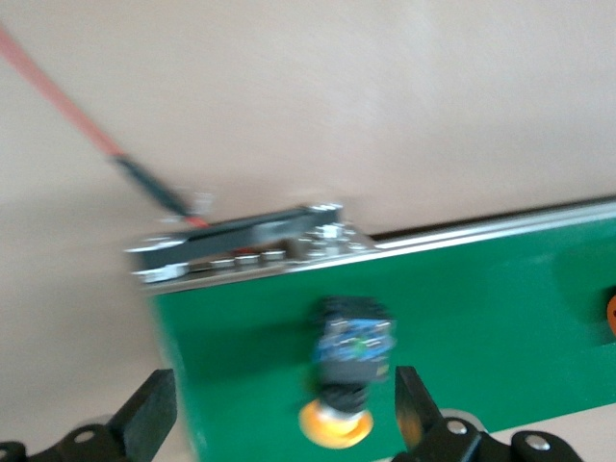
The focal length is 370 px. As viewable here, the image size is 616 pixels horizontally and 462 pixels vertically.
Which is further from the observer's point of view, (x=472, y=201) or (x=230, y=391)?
(x=472, y=201)

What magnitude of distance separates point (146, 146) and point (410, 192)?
190 millimetres

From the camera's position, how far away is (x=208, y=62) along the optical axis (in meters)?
0.238

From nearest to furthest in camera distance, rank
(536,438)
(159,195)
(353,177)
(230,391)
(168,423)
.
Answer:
(536,438) < (168,423) < (230,391) < (159,195) < (353,177)

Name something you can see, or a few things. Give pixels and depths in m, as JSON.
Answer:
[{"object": "long green conveyor belt", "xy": [500, 309], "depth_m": 0.240}]

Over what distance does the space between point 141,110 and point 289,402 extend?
21.0 centimetres

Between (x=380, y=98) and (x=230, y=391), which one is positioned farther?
(x=380, y=98)

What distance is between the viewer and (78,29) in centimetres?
22.2

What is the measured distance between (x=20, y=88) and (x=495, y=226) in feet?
1.008

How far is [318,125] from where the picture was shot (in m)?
0.259

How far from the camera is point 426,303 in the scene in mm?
230

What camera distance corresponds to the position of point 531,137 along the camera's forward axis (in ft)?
0.945

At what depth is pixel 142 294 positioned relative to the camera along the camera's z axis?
272 mm

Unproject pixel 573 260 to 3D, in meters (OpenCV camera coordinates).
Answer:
(0.170, 0.016, 0.239)

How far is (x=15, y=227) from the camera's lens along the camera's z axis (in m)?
0.246

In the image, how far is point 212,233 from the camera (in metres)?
0.218

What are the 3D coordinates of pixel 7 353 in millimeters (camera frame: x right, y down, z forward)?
(-220, 86, 268)

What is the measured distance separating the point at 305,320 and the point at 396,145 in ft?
0.469
